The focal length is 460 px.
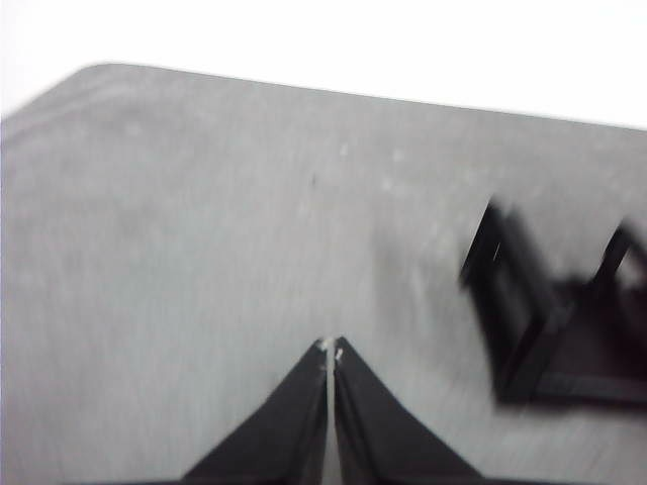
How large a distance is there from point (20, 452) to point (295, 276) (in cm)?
19.8

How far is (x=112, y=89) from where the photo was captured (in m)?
0.617

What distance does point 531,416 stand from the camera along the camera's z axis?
0.277m

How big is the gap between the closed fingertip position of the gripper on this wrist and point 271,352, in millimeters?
182

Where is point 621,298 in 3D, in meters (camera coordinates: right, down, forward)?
(0.210, 0.040, 0.334)

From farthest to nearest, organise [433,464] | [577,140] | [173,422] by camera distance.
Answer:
[577,140], [173,422], [433,464]

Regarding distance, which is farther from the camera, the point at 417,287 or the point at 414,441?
the point at 417,287

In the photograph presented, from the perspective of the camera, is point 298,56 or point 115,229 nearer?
point 115,229

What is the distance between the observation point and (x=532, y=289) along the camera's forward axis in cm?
25.2

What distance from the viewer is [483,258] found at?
13.14 inches

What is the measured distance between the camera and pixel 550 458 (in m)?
0.256

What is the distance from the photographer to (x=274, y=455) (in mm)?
73

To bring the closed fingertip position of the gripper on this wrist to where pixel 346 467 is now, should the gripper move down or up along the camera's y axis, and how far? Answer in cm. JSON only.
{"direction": "down", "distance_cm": 2.1}

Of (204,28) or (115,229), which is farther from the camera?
(204,28)

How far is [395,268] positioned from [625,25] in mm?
528

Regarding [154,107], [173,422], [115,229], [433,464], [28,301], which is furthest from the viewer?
[154,107]

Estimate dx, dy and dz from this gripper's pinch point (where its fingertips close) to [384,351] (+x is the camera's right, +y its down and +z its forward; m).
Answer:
(0.035, 0.043, 0.183)

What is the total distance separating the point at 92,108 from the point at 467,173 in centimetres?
45.5

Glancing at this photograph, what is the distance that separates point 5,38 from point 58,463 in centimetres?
70.2

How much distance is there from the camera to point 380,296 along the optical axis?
35.0 cm

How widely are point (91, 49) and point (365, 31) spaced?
40.4 cm

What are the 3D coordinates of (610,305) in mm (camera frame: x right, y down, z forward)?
(209, 47, 347)

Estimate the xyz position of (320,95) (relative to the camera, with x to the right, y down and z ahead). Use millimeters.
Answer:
(-15, -220, 684)

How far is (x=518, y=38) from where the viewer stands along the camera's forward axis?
643 millimetres

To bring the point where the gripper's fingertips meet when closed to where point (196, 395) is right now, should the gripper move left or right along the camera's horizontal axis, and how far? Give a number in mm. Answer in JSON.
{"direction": "left", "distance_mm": 78}

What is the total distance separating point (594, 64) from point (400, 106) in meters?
0.279

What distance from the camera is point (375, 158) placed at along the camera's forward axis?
0.538 m
